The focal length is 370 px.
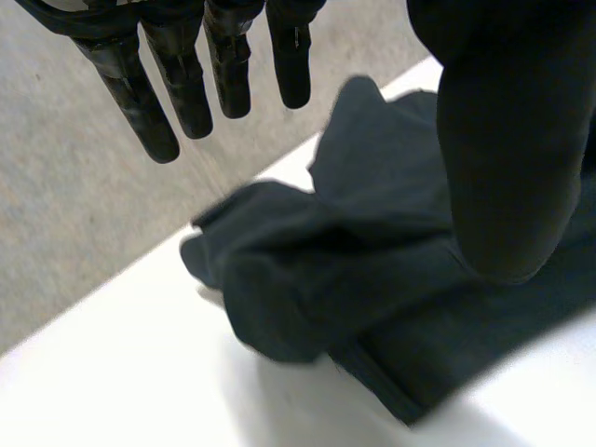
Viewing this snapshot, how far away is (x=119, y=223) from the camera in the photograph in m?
0.630

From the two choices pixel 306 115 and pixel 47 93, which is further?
pixel 306 115

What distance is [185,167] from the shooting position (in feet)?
2.202

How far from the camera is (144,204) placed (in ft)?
2.119

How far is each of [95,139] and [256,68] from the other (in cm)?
32.1

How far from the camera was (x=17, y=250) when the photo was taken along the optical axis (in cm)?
56.4

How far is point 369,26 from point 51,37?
24.40 inches

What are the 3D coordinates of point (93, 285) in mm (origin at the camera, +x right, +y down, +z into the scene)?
(-351, 101, 620)

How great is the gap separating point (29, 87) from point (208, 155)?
0.284 metres

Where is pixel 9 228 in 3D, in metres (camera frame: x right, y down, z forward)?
(-0.443, 0.003, 0.556)

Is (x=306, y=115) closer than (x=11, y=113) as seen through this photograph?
No

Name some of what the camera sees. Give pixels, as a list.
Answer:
- counter [120, 372]
- dark garment [372, 280]

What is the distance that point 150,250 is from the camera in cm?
65.9

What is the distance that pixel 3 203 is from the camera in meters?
0.547

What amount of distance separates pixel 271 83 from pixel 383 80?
291mm

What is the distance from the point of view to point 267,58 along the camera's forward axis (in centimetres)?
71.5

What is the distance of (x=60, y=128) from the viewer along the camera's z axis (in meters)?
0.567
